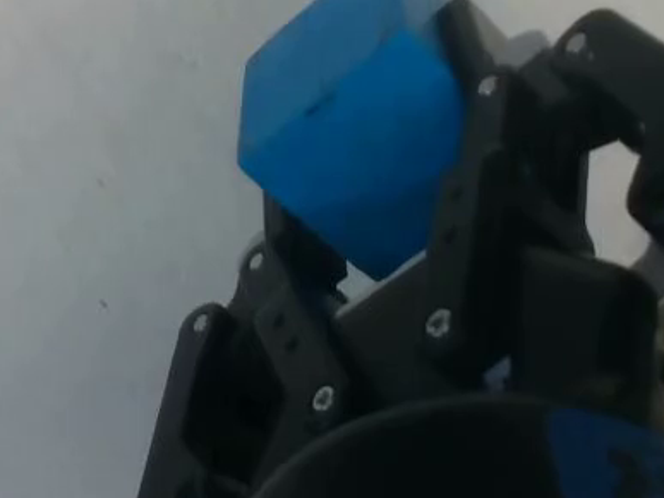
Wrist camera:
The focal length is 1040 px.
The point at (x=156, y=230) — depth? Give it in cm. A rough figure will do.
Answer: 47 cm.
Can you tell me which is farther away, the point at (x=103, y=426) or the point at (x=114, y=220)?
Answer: The point at (x=103, y=426).
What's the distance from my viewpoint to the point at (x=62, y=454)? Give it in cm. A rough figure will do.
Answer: 56 cm.
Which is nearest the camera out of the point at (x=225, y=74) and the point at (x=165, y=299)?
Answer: The point at (x=225, y=74).
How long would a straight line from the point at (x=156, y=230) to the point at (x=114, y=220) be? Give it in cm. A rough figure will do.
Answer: 2 cm.
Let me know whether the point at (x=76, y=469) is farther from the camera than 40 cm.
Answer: Yes.
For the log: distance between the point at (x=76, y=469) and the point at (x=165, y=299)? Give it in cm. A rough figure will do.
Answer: 13 cm.
